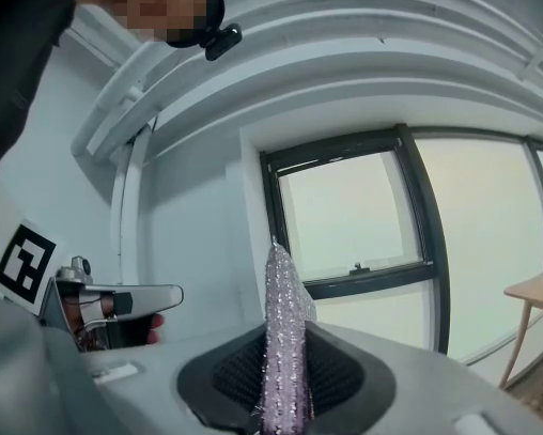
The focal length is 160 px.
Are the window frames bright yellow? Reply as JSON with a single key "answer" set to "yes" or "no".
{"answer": "no"}

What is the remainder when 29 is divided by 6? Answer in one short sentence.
The remainder is 5.

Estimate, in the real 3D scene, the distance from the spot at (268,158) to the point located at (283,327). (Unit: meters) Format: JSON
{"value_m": 1.063}

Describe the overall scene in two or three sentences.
The view looks up from a gripper in a pale room with pipes running along the wall and ceiling, and dark-framed windows behind. A glittery, pale purple item stands in the middle foreground. Another gripper-like device with a black-and-white square marker is on the left, and part of a wooden table shows on the right.

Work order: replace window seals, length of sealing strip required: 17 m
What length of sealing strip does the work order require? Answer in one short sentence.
The work order requires 17 m of sealing strip.

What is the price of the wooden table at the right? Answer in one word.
Unknown

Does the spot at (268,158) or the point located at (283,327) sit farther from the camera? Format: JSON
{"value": "spot at (268,158)"}

